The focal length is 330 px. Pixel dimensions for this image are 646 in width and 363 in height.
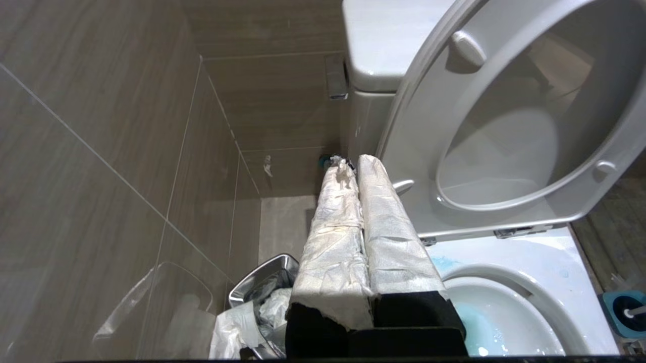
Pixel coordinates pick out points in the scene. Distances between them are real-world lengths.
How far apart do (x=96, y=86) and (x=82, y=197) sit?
115 millimetres

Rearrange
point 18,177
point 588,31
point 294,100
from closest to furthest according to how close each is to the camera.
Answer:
point 18,177 < point 588,31 < point 294,100

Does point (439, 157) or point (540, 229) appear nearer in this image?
point (439, 157)

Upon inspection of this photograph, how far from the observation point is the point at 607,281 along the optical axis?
34.79 inches

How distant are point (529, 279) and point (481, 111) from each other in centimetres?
34.1

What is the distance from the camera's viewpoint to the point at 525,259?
22.97 inches

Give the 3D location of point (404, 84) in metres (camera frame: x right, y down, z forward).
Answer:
(0.087, -0.108, 0.350)

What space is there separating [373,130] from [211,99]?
0.412m

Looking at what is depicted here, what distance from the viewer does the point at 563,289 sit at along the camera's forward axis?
55.6 cm

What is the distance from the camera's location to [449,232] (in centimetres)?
57.0

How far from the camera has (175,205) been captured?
19.71 inches

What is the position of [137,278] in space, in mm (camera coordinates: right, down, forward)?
(-219, 110, 386)

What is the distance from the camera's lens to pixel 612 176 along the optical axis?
0.481m

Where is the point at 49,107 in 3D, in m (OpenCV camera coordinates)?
(-0.228, -0.065, 0.271)

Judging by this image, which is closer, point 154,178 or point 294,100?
point 154,178

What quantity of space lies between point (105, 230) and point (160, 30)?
306 mm

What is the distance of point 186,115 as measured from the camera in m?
0.558

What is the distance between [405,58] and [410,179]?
0.520 ft

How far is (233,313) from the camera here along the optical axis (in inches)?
25.55

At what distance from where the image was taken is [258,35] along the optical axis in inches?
24.02

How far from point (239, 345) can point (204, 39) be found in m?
0.588

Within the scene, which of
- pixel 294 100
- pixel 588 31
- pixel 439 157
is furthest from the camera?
pixel 294 100

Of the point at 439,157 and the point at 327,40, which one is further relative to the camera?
the point at 327,40
